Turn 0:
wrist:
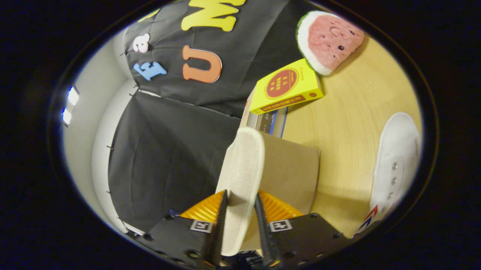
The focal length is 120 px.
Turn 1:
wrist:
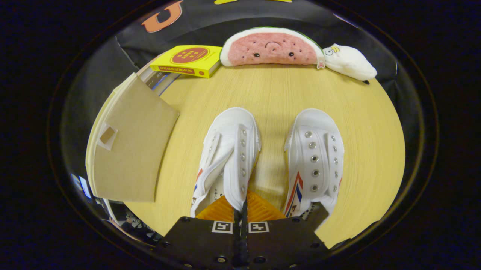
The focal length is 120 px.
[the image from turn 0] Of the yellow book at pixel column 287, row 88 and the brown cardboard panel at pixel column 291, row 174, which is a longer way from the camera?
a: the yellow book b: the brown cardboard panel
a

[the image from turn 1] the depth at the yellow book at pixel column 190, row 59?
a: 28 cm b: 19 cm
a

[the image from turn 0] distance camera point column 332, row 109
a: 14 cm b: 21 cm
b

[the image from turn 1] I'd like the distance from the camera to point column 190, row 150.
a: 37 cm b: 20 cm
b

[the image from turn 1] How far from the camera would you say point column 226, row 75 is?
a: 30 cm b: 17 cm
a

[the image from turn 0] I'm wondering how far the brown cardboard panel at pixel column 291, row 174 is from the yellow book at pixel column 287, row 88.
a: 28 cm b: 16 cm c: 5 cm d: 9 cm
a

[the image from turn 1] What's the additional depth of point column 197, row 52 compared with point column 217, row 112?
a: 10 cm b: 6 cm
b

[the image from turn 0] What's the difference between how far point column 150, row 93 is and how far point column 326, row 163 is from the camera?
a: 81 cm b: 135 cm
a

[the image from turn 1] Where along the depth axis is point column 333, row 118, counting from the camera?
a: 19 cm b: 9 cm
a

